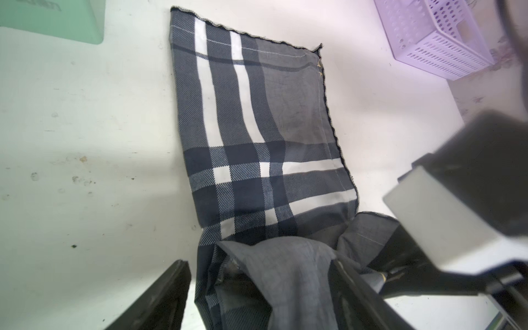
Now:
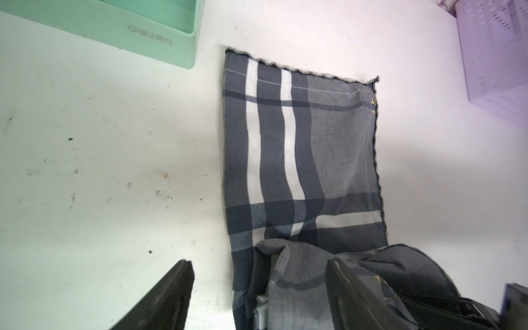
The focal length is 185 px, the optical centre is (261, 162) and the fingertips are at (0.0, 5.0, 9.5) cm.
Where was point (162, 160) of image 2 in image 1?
[76, 143]
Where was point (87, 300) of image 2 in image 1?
out of view
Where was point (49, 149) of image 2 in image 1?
out of view
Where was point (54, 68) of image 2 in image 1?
out of view
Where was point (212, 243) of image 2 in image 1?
[155, 223]
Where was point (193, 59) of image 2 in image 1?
[100, 34]
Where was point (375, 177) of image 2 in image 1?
[330, 130]
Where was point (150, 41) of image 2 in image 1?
[31, 10]
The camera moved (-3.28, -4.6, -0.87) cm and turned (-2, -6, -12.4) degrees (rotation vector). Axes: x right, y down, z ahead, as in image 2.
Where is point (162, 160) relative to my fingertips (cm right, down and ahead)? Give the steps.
Same point in image 1: (76, 143)
Lens distortion: small
Without the rotation = (76, 143) rotated by (2, 6, 12.4) degrees = (118, 104)
Shift in y = 104 - 160 = -56 px
Pixels from centre = 104 - 162 = -58 px
Depth = (focal length * move down - pixels from centre * move ahead) / shift = (185 * (-4.6) - (-58) * (-0.87)) / (-56) = (-851 - 50.46) / (-56) = -901.46 / (-56) = 16.1 cm
Right of the camera = (x - centre x) * depth / focal length = (162 - 261) * 16.1 / 185 = -8.6 cm
Down from the camera = (y - centre y) * depth / focal length = (160 - 162) * 16.1 / 185 = -0.2 cm
From the fingertips = (right, down, depth) - fingertips = (-8.6, -0.2, 16.1) - (0.0, 5.0, 9.5) = (-8.6, -5.2, 6.6) cm
Would closing now pinch that exact spot? no
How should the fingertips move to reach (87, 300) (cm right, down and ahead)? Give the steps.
Same point in image 1: out of view, so can't triangulate
Estimated depth: about 13.2 cm
Right of the camera: about -12.5 cm
Down from the camera: about 9.3 cm
From the fingertips = (right, down, depth) - fingertips = (-12.5, 9.3, 13.2) - (0.0, 5.0, 9.5) = (-12.5, 4.3, 3.7) cm
Would closing now pinch that exact spot? no
